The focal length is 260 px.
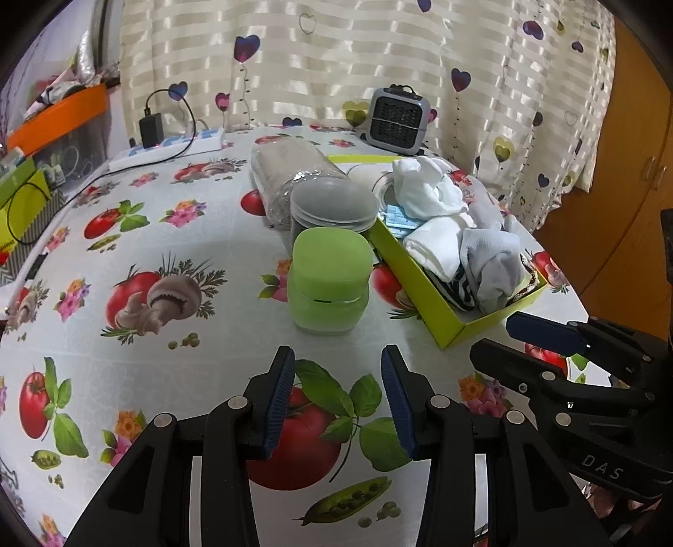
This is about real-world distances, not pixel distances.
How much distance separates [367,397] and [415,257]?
0.108m

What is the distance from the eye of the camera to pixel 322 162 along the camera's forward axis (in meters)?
0.230

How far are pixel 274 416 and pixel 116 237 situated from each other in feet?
0.986

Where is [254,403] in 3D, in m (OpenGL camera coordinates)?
(-0.028, -0.040, -0.078)

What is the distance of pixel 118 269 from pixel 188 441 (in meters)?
0.229

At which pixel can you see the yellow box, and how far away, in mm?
[425,286], 187 mm

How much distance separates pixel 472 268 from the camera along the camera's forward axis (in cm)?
19.5

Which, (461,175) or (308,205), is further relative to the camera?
(461,175)

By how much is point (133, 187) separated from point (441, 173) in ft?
1.425

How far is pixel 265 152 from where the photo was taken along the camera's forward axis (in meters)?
0.258

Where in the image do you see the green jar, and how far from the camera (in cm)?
[330, 282], 14.0 cm

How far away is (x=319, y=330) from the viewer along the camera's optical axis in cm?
17.3

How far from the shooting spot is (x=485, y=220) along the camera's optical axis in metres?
0.185

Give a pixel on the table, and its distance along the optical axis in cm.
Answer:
(126, 236), 22.6 cm

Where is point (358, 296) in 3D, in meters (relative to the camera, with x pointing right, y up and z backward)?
(0.013, -0.006, -0.152)

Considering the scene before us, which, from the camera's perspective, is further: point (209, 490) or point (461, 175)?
point (461, 175)

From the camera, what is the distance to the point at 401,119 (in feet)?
1.377

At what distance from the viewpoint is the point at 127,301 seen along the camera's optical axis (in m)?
0.174

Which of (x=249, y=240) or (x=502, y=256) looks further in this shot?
(x=249, y=240)

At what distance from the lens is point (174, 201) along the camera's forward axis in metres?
0.277
